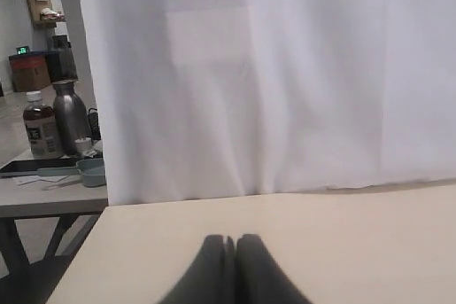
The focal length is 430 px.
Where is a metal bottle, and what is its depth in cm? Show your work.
Position in the image: (69, 107)
Endpoints: (56, 120), (86, 114)
Size in pixels = √((86 − 56)² + (120 − 114)²) = 31 px
Physical size ≈ 7.4 cm
Distance = focal length × physical size ÷ size in pixels = 430 × 7.4 ÷ 31 = 102.6 cm
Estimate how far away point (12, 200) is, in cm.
84.9
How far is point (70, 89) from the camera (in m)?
1.105
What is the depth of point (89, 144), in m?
1.101
